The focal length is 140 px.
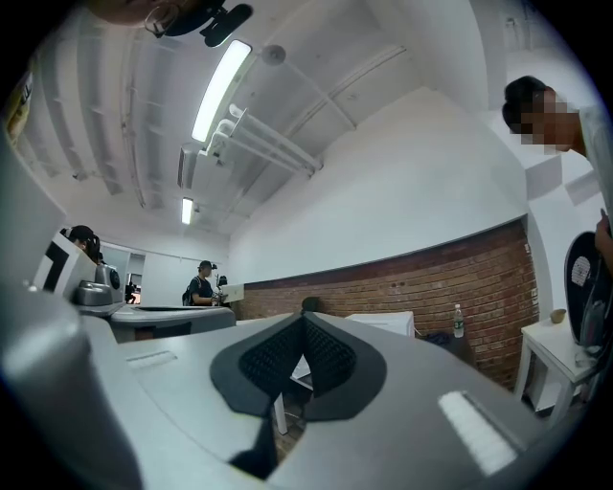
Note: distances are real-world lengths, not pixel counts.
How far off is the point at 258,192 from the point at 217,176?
3.316 feet

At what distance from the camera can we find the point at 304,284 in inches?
71.66

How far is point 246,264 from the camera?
3002mm

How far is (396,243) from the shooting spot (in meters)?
1.00

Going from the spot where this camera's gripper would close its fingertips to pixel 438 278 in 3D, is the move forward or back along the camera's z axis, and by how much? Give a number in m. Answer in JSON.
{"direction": "forward", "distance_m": 0.712}

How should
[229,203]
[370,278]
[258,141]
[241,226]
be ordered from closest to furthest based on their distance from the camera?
[370,278] → [258,141] → [229,203] → [241,226]

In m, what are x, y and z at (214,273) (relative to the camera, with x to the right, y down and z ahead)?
(-2.697, 0.982, 3.773)

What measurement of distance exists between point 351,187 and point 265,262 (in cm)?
177.1

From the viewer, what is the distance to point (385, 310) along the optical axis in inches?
41.62

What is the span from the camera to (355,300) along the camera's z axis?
1.28 m

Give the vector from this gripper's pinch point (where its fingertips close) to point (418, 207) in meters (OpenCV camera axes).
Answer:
(0.855, -0.301, 0.805)

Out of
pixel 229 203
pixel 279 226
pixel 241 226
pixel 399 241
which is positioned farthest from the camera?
pixel 241 226

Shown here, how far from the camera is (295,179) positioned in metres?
2.22

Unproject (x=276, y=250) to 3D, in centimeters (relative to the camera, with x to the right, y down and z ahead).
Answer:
(-45.6, 16.0, 220.7)

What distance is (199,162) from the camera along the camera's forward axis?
1447mm

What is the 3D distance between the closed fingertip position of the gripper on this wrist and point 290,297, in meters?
2.02

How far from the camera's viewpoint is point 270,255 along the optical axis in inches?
91.01

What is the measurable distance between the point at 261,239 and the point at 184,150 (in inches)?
74.20

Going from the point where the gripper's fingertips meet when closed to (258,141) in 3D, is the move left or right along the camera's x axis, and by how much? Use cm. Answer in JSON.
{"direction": "left", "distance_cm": 53.1}

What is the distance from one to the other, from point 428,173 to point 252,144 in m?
2.00

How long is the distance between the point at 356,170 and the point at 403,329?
143.3 cm

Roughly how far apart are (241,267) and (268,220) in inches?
56.35

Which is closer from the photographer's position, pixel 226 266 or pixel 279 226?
pixel 279 226

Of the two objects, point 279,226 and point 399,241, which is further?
point 279,226

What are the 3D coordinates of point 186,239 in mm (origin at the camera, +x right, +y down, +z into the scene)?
(-3466, -6, 3484)

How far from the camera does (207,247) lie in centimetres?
385.3

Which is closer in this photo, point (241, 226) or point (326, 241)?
point (326, 241)
